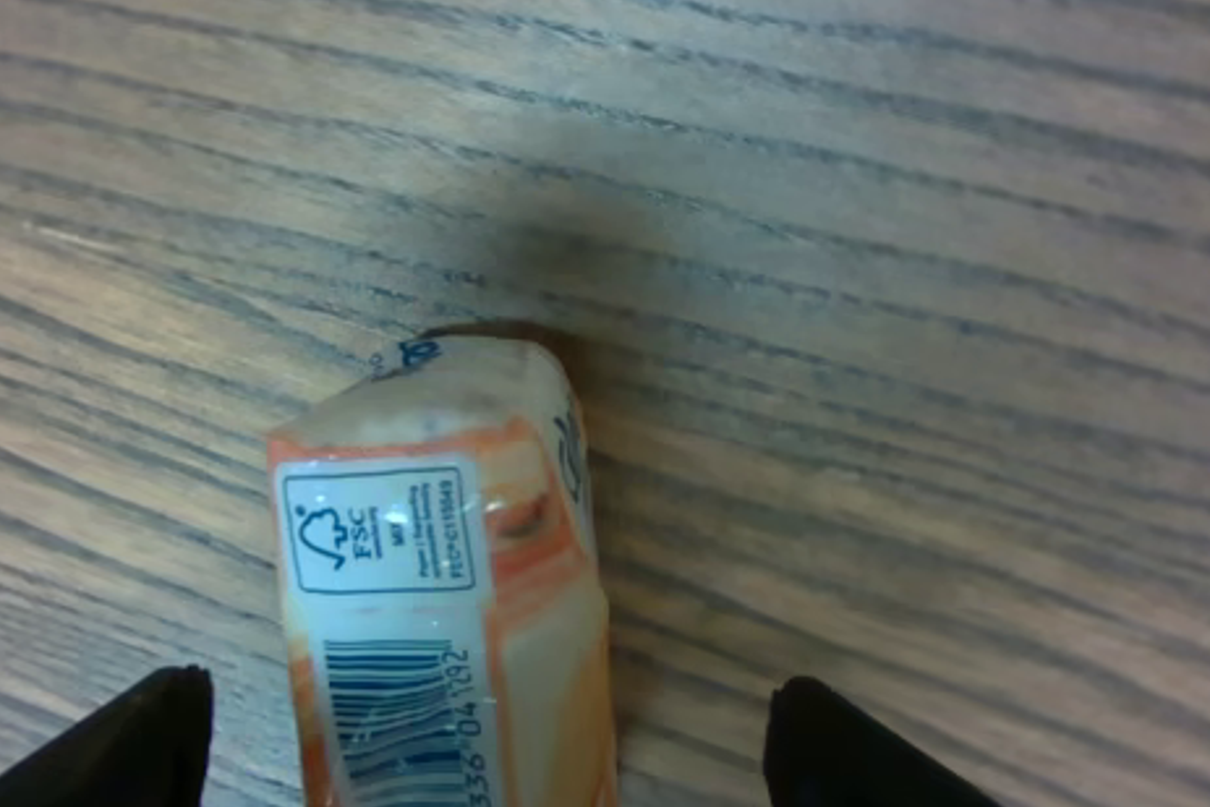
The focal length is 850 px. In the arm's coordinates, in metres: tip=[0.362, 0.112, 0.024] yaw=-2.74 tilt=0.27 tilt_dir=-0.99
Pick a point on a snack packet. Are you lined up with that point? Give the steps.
Snack packet: pixel (429, 476)
Where the gripper would land: (487, 718)
Error right in the picture: about -0.003 m
Error up in the picture: about 0.033 m
Picture right, in the arm's axes = (cos(yaw), sin(yaw)) = (cos(-2.74), sin(-2.74)) = (-0.920, -0.391)
Picture up, in the arm's axes = (-sin(yaw), cos(yaw)) = (0.391, -0.920)
Move = error right * picture right + error up * picture up = -0.003 * (-0.920, -0.391) + 0.033 * (0.391, -0.920) = (0.016, -0.029) m
New position = tip + move = (0.362, 0.112) + (0.016, -0.029) = (0.378, 0.083) m
Length of the move = sqrt(0.016^2 + (-0.029)^2) = 0.033 m
Lined up (within 0.02 m)? 0.033 >= 0.02, so no
